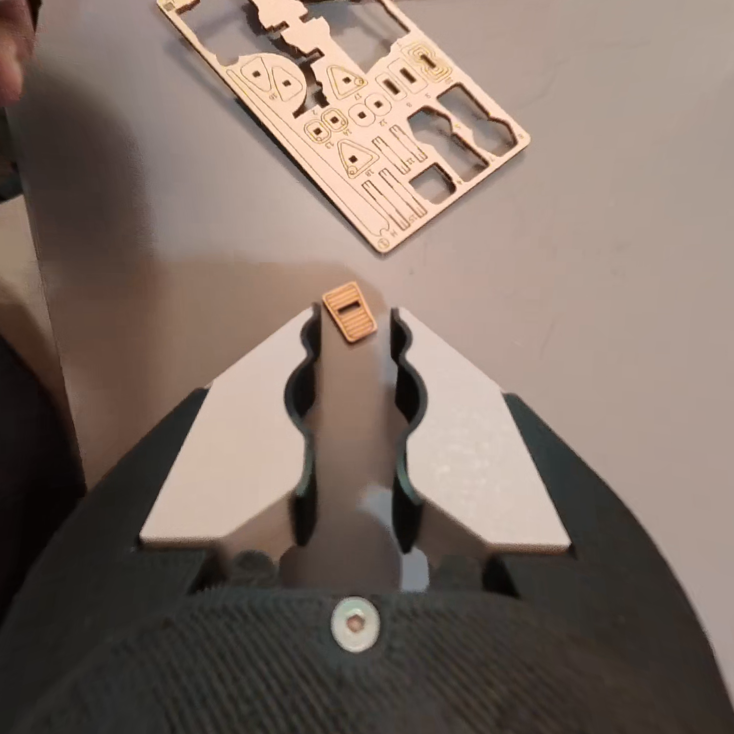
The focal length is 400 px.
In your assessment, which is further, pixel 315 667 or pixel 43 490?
pixel 43 490

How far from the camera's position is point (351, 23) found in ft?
0.651

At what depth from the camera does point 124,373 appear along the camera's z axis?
0.495 feet

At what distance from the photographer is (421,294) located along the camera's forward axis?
0.165m

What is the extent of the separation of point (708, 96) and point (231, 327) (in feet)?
0.838

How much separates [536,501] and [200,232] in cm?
16.0

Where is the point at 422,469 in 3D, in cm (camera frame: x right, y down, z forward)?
(1.0, 1.9, 7.6)

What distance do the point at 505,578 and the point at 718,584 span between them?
0.132 m

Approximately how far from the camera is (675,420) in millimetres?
156

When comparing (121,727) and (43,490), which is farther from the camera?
(43,490)

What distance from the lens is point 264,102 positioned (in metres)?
0.173

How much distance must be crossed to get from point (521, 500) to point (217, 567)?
0.051m

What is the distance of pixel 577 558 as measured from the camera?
64 mm

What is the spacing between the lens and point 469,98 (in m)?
0.190

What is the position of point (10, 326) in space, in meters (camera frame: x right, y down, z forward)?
(-0.186, -0.022, 0.205)

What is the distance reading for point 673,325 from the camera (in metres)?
0.166

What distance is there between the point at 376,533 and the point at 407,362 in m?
0.070

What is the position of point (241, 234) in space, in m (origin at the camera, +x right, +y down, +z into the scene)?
(-0.054, -0.057, 0.167)

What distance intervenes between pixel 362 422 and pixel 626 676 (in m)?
0.108

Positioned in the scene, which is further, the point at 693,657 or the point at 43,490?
the point at 43,490

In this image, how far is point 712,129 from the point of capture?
0.628 ft
